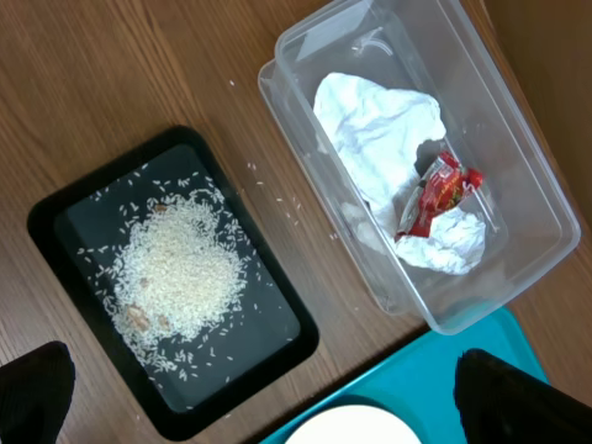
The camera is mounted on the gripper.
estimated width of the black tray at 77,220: 8 inches
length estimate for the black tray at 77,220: 11 inches
